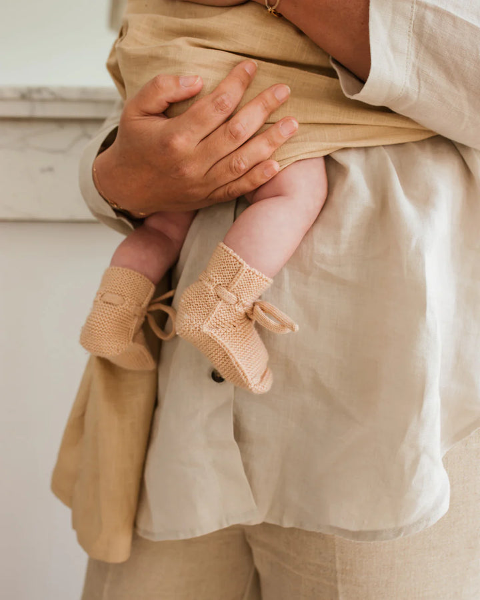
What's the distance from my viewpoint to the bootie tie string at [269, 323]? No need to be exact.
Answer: 63 cm, roughly.
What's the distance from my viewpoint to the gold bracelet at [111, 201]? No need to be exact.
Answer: 76 cm, roughly.
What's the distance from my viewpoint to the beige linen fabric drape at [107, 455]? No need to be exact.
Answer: 74 cm, roughly.
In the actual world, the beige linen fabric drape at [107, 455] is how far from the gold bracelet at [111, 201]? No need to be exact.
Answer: That's roughly 22 cm.
